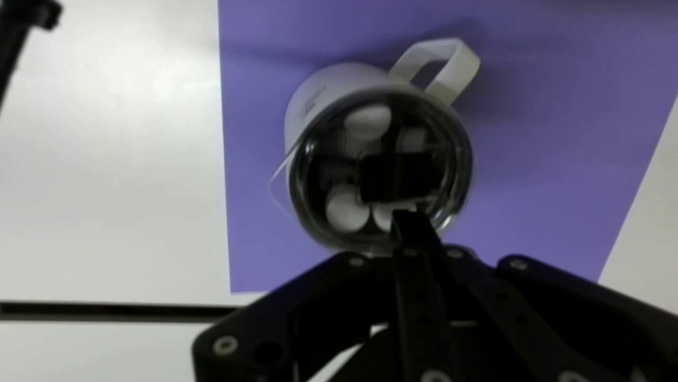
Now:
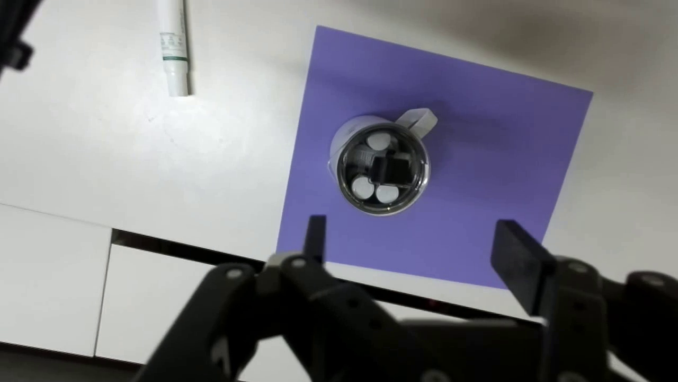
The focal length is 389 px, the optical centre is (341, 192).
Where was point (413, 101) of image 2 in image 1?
[421, 24]
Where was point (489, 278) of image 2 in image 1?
hidden
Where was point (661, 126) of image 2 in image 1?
out of view
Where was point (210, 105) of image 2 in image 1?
[52, 78]
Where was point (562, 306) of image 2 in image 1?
on the gripper
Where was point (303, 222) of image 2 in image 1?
[262, 245]
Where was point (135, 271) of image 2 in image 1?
[20, 349]
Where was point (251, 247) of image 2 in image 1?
[187, 292]
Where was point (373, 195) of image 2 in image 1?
[369, 221]
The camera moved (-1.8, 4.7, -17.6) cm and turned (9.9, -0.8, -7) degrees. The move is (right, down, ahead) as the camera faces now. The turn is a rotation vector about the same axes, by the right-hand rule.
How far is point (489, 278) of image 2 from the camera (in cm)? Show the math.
Same point in image 1: hidden, so can't triangulate
Depth by eye ≈ 50.2 cm
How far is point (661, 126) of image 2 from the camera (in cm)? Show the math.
Same point in image 1: out of view, so can't triangulate
Depth by eye ≈ 46.7 cm
